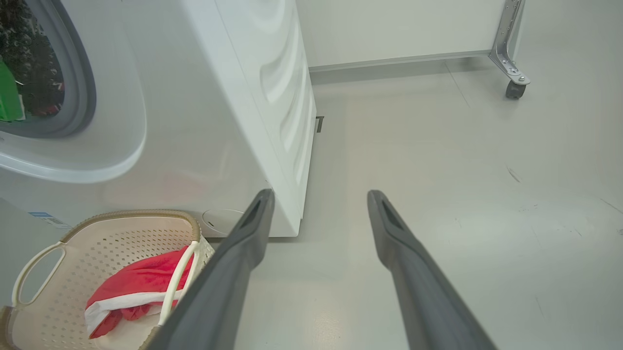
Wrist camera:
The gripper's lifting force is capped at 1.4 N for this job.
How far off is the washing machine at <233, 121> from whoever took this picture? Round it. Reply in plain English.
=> About 24 centimetres.
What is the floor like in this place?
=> It is a smooth, pale grey floor with a few scuff marks.
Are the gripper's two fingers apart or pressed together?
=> They are apart, with a clear gap between them.
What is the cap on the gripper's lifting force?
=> The lifting force is capped at 1.4 N.
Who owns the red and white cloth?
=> The photo doesn't show who owns it, so I can't tell.
